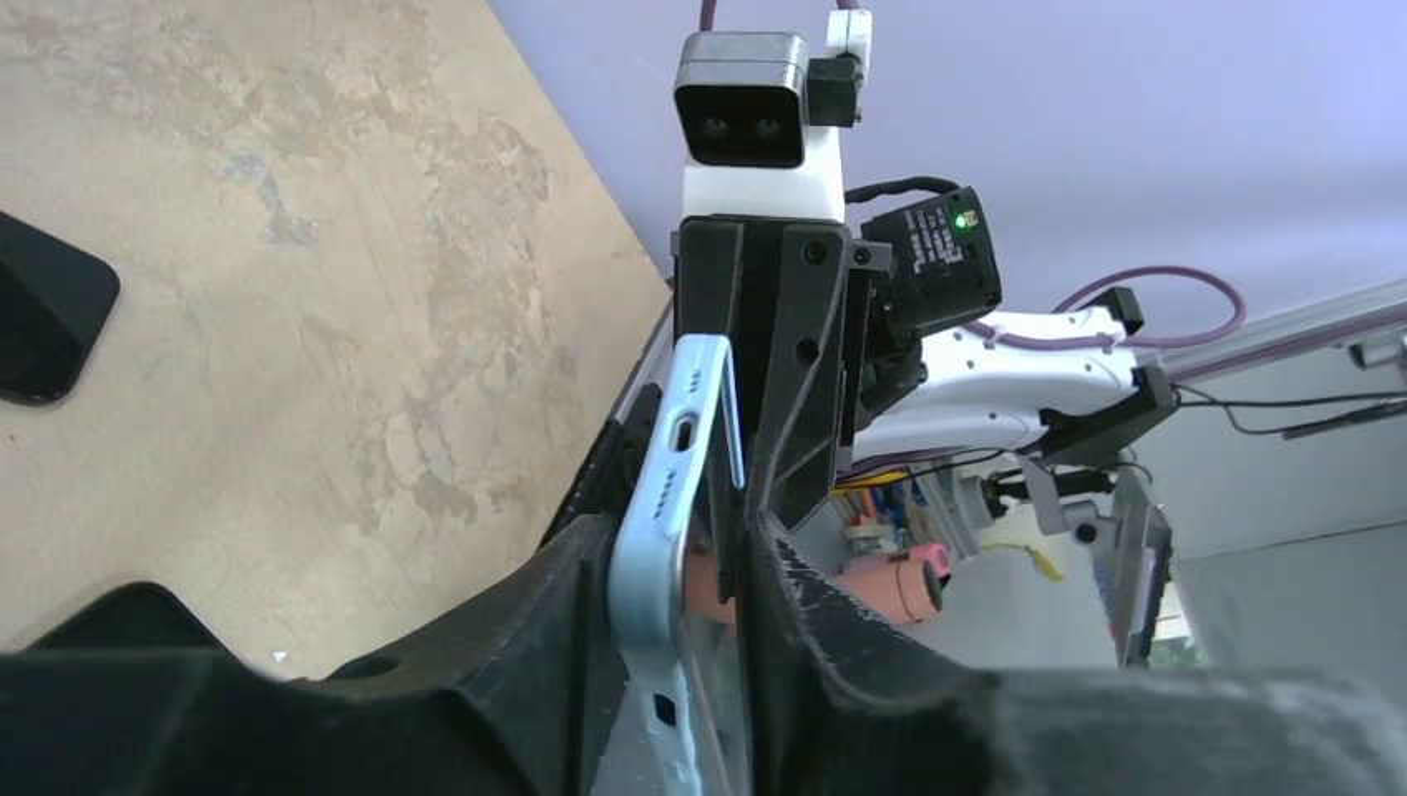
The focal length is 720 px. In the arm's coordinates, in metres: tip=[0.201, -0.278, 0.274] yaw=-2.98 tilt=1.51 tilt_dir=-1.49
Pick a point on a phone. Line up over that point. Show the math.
Phone: pixel (60, 286)
Going straight down, the gripper lands at: (111, 703)
Gap right in the picture ≈ -0.088 m
Gap up in the picture ≈ 0.144 m
Picture right, in the arm's axes = (cos(yaw), sin(yaw)) = (cos(-2.98), sin(-2.98)) = (-0.987, -0.161)
Picture up, in the arm's axes = (-sin(yaw), cos(yaw)) = (0.161, -0.987)
Move = gap right × picture right + gap up × picture up = -0.088 × (-0.987, -0.161) + 0.144 × (0.161, -0.987) = (0.110, -0.128) m
Goal = tip + move = (0.201, -0.278) + (0.110, -0.128) = (0.311, -0.406) m
Distance to move = √(0.110² + (-0.128)²) = 0.169 m
Already lined up (within 0.02 m)? 0.169 ≥ 0.02, so no
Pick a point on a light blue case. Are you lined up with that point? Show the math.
Light blue case: pixel (701, 390)
Going straight down, the gripper lands at: (111, 703)
Gap right in the picture ≈ -0.012 m, ignoring height (the point only appears right of the landing spot because of the viewpoint)
Gap up in the picture ≈ 0.021 m
Picture right, in the arm's axes = (cos(yaw), sin(yaw)) = (cos(-2.98), sin(-2.98)) = (-0.987, -0.161)
Picture up, in the arm's axes = (-sin(yaw), cos(yaw)) = (0.161, -0.987)
Move = gap right × picture right + gap up × picture up = -0.012 × (-0.987, -0.161) + 0.021 × (0.161, -0.987) = (0.015, -0.019) m
Goal = tip + move = (0.201, -0.278) + (0.015, -0.019) = (0.216, -0.297) m
Distance to move = √(0.015² + (-0.019)²) = 0.024 m
Lined up (within 0.02 m)? 0.024 ≥ 0.02, so no
